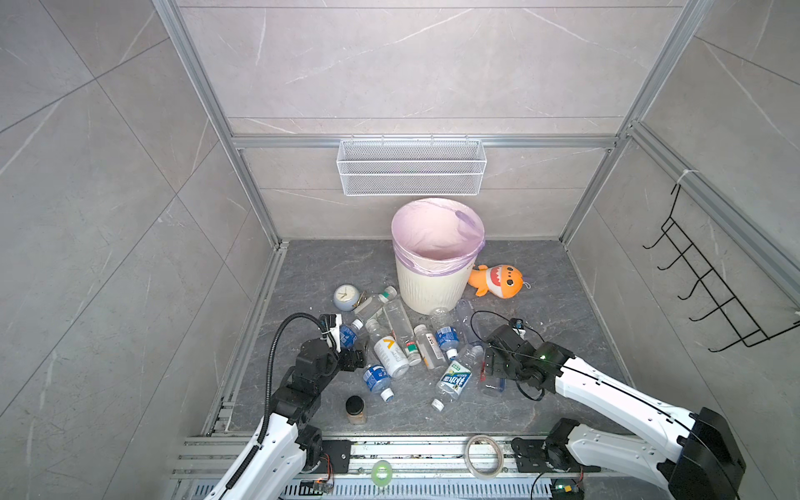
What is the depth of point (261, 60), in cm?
77.3
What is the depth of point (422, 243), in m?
1.05
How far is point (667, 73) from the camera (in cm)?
78.0
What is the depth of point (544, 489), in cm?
71.7
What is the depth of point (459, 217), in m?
0.94
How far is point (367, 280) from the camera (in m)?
1.11
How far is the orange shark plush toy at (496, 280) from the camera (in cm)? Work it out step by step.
Physical size ~ 10.6 cm
Endpoints: (495, 296), (496, 264)
Apparent size = sqrt((496 - 495)**2 + (296 - 264)**2) = 32 px
Focal length ~ 300 px
Distance = focal length * physical size / apparent size = 300 * 10.6 / 32 = 99.4 cm
